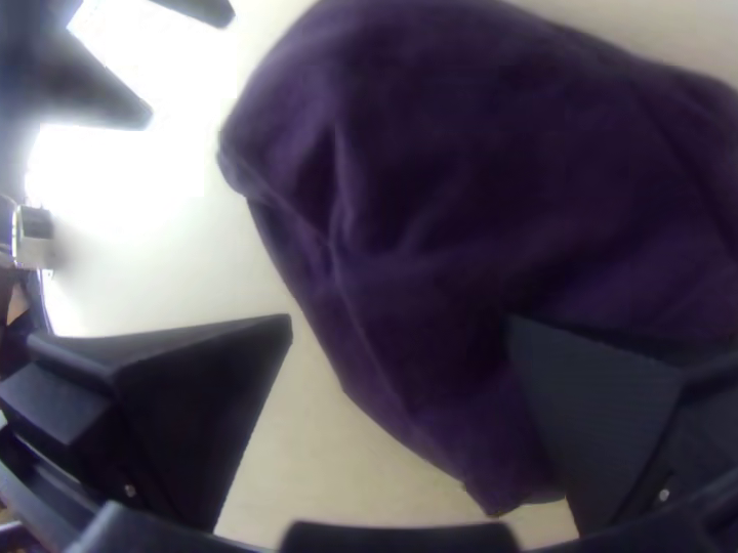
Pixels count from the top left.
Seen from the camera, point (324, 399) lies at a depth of 19.5 cm.
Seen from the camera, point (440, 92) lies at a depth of 10.9 cm.
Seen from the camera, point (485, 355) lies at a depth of 10.9 cm.
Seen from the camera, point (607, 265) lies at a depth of 10.4 cm.
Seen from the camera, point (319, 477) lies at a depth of 20.0 cm.
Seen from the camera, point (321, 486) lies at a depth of 20.0 cm.
